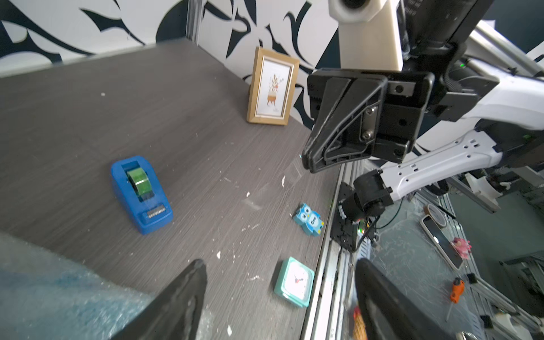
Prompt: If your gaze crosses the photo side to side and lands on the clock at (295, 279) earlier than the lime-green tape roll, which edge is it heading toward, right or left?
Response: left

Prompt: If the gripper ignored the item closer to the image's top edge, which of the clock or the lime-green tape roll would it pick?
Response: the clock

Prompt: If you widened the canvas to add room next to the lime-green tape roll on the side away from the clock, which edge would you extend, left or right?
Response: left

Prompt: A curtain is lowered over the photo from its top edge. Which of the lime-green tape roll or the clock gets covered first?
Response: the lime-green tape roll

